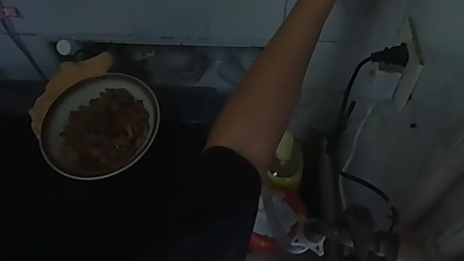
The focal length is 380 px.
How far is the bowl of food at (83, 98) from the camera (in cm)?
71.5
